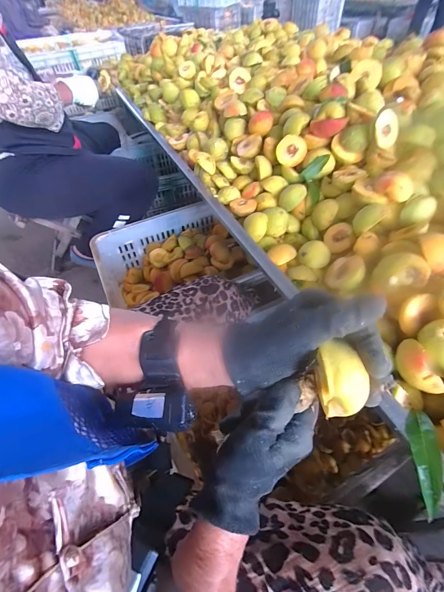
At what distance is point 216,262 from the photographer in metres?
0.759

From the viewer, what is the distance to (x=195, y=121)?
28.33 inches

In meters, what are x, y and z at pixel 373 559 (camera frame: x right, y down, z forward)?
(0.135, 0.234, 0.250)

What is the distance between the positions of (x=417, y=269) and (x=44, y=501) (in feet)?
1.458

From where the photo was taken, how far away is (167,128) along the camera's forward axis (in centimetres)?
83.8

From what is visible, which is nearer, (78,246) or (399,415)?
(399,415)

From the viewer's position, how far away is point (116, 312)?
29.9 centimetres

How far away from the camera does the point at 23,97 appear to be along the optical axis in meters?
0.683

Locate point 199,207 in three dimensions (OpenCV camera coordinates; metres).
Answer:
(-0.072, -0.283, 0.899)

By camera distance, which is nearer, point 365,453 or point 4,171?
point 365,453

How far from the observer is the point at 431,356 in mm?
319

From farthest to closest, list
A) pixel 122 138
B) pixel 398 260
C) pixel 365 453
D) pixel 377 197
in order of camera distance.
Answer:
pixel 122 138
pixel 365 453
pixel 377 197
pixel 398 260

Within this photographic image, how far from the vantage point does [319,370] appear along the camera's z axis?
0.779 ft

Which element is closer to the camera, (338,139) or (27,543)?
(27,543)

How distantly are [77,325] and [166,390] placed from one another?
10.3 cm

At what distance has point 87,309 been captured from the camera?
0.276 meters

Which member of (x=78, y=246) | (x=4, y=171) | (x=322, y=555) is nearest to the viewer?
(x=322, y=555)

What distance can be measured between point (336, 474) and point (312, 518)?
0.280 m

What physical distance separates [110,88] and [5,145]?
0.393 m

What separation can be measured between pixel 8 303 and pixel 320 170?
556mm

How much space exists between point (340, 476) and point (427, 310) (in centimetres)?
36.2

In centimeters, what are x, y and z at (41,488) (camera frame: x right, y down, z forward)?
(-11.0, 11.7, 17.2)

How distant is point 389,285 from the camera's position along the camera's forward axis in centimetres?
38.0
